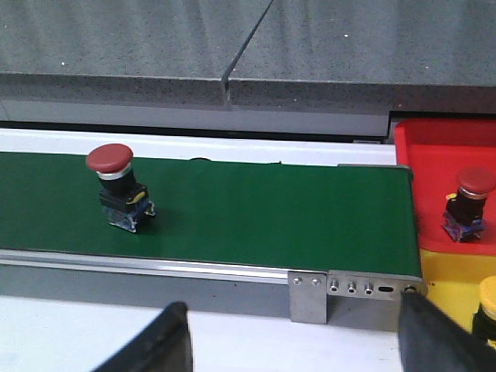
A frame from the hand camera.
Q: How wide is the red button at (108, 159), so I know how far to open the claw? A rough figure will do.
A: 4 centimetres
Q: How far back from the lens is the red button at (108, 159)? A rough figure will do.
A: 38 centimetres
